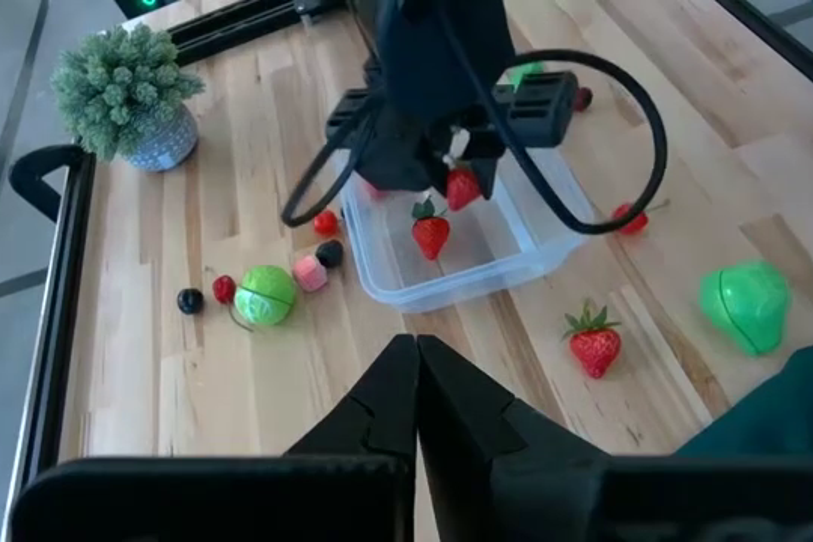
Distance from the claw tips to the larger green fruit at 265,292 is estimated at 31.3 cm.
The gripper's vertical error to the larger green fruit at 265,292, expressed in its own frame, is 9.6 cm down.
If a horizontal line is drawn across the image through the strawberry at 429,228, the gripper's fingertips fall below it.
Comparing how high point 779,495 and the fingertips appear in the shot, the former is lower.
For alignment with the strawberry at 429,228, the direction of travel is right.
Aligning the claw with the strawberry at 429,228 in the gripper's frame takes 3.1 cm right and 4.7 cm down.
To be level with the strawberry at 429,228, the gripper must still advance 30.2 cm.
